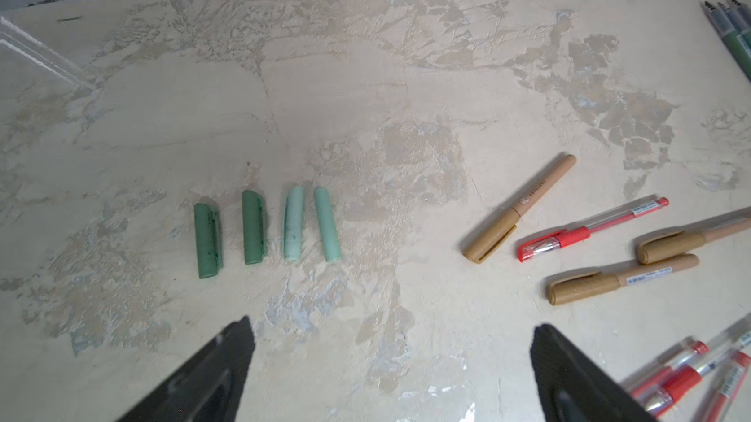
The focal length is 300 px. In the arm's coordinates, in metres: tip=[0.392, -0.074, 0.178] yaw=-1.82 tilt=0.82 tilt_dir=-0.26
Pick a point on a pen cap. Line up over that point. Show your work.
Pen cap: pixel (660, 248)
Where the gripper would land: (384, 310)
Gap right in the picture: about 0.236 m
Gap up in the picture: about 0.043 m
Picture right, in the arm's axes = (cos(yaw), sin(yaw)) = (cos(-1.82), sin(-1.82)) = (-0.247, -0.969)
Picture up, in the arm's axes = (-sin(yaw), cos(yaw)) = (0.969, -0.247)
Move = gap right * picture right + gap up * picture up = 0.236 * (-0.247, -0.969) + 0.043 * (0.969, -0.247) = (-0.017, -0.239) m
Goal = tip + move = (0.392, -0.074) + (-0.017, -0.239) = (0.375, -0.313) m
Length of the move = sqrt((-0.017)^2 + (-0.239)^2) = 0.240 m
Lined up already (within 0.02 m)? 0.240 >= 0.02, so no
